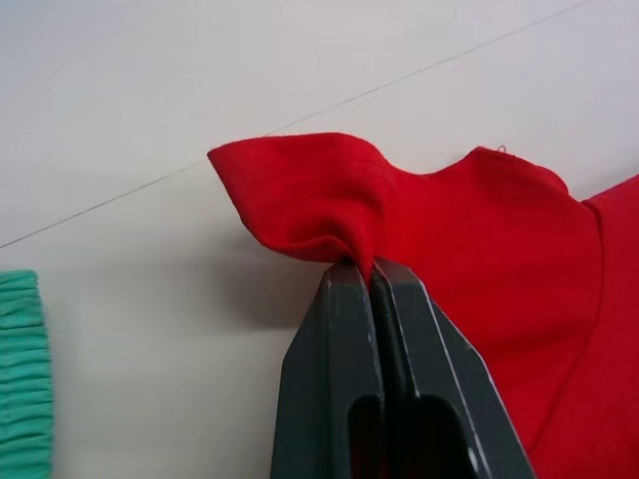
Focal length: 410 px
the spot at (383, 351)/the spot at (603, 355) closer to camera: the spot at (383, 351)
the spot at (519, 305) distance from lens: 11.1 cm
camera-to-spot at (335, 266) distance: 8.2 cm
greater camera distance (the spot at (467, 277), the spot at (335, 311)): the spot at (467, 277)
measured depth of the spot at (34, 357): 9.4 cm
